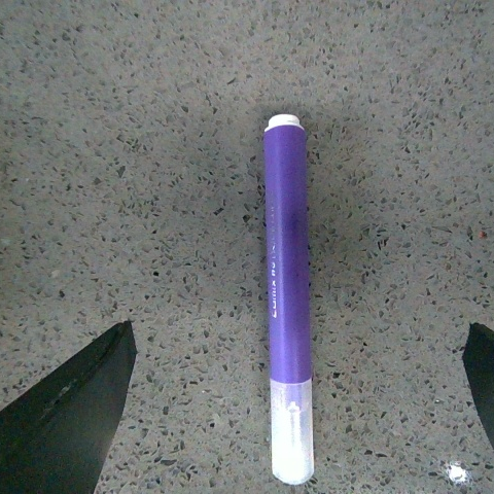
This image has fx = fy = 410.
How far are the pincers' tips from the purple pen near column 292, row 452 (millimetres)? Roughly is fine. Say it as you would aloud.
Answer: sixty-eight millimetres
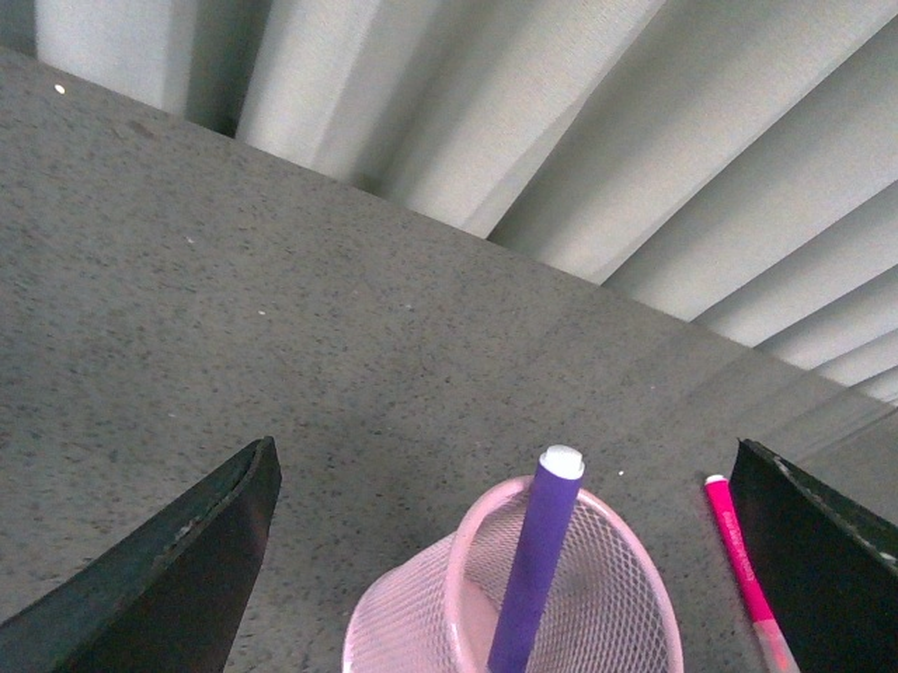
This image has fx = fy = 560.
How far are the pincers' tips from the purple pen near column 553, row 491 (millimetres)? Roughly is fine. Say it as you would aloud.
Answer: seventy-six millimetres
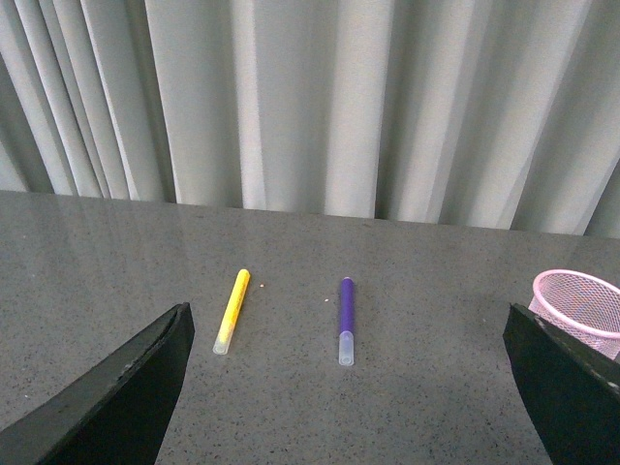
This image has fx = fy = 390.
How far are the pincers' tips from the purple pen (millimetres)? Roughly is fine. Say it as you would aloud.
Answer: three hundred fifty-seven millimetres
